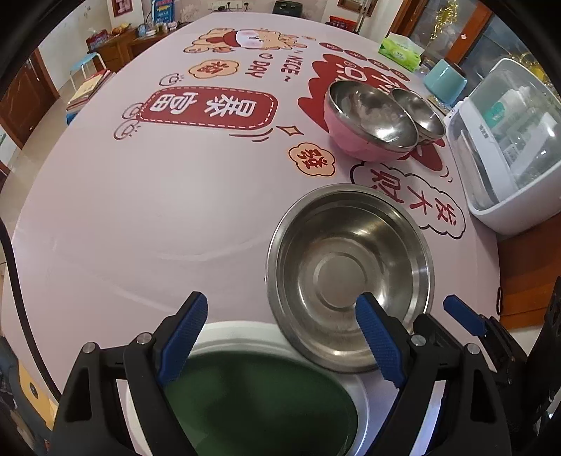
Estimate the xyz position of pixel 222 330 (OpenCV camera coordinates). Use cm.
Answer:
(-4.5, 7.3, 15.5)

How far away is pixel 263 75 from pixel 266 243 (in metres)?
0.292

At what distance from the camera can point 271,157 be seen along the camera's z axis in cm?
23.3

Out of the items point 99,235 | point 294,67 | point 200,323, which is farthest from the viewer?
point 294,67

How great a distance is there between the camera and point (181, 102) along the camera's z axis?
24.8cm

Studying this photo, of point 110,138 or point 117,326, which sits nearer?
point 117,326

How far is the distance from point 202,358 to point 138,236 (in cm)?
13.8

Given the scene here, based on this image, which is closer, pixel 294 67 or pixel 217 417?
pixel 217 417

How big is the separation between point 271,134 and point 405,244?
19.6 centimetres

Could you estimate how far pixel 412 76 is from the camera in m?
0.418

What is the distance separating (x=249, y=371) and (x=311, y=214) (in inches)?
4.98

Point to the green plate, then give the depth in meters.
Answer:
(259, 403), 0.117 meters

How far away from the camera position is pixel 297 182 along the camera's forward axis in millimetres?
227

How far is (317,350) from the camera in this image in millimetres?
132

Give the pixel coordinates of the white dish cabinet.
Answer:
[508, 150]

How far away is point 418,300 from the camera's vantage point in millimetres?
162

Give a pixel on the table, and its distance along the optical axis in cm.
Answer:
(140, 218), 19.1 cm

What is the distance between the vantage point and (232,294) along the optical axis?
0.183 metres

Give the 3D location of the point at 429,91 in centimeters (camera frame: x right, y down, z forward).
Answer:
(44.2, -43.3, 40.6)

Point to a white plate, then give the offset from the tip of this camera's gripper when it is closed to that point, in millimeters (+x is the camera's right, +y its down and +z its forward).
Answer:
[242, 328], offset (-29, 36, 27)

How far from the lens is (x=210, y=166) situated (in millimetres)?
219
